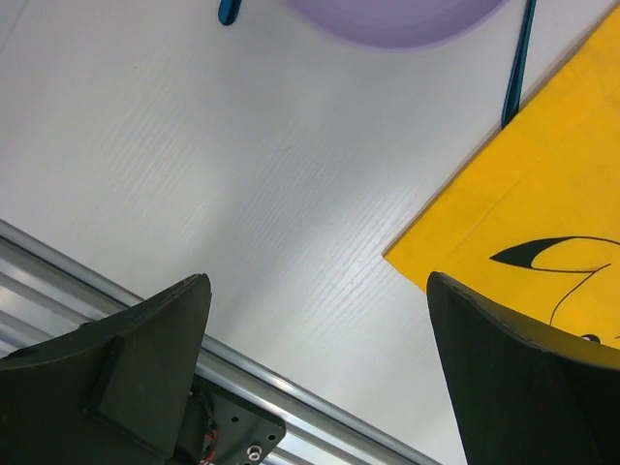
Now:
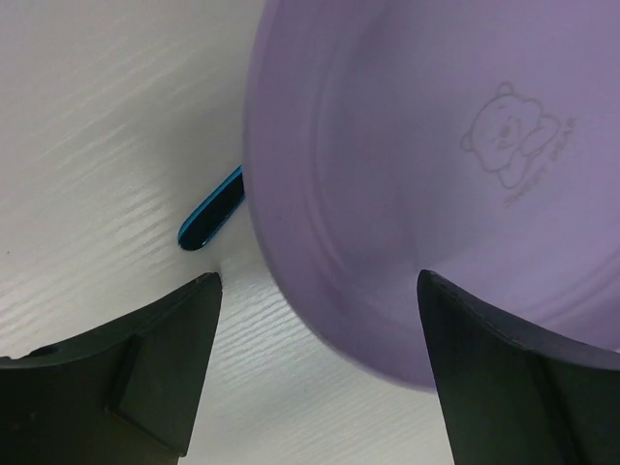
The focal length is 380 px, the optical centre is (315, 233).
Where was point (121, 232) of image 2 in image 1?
[190, 27]
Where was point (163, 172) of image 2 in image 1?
out of view
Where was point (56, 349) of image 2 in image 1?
on the gripper
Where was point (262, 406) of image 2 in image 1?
[313, 125]
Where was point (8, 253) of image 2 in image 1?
[137, 63]
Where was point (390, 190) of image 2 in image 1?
out of view
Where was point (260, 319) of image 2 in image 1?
[288, 58]
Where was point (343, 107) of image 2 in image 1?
out of view
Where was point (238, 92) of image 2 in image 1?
out of view
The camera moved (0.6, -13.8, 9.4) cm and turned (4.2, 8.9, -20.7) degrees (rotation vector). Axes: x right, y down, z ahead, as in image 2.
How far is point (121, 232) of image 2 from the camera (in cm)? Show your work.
Match in image 1: (190, 27)
Lens distortion: small
Without the rotation = (190, 27) rotated by (-4.2, -8.9, 20.7) degrees = (208, 11)
Disparity in y = 11 - 232 = -221 px
Pixels from centre = 11 - 233 = -222 px
Depth = (focal length * move down - pixels from centre * move ahead) / disparity = (380 * (-13.8) - (-222) * 9.4) / (-221) = (-5244 - (-2086.8)) / (-221) = -3157.2 / (-221) = 14.3 cm
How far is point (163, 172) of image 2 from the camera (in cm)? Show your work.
Match in image 1: out of view, so can't triangulate
Depth ~ 13.6 cm
